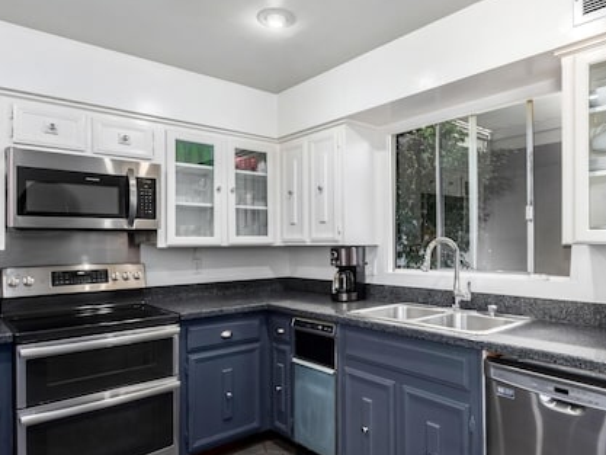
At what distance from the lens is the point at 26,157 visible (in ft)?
8.21

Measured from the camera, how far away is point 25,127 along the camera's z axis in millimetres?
2555

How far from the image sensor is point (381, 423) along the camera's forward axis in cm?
229

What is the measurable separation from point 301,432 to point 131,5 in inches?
98.9

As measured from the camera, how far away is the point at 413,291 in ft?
9.53

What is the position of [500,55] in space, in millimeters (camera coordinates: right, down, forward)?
(928, -804, 2090)

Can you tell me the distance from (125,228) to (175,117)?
2.67ft

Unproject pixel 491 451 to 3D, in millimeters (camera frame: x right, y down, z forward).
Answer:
(747, 879, 1819)

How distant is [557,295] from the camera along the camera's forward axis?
2.17 metres

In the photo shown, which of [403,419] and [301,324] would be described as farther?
[301,324]

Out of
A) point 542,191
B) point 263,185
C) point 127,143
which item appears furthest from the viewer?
point 263,185

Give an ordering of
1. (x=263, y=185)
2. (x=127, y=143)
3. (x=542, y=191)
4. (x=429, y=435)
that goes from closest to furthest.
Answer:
(x=429, y=435), (x=542, y=191), (x=127, y=143), (x=263, y=185)

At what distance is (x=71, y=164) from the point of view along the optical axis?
2.67 m

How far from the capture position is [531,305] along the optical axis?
2271mm

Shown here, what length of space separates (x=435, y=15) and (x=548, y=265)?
1.44m

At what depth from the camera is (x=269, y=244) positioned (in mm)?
3562

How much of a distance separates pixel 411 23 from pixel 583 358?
1794mm

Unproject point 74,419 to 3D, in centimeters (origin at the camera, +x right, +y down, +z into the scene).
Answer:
(-110, 93, 233)

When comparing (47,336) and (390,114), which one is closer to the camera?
(47,336)

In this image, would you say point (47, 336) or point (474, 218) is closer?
point (47, 336)

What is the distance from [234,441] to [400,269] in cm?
153

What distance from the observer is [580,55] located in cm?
184

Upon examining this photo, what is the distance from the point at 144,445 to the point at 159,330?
0.60 metres
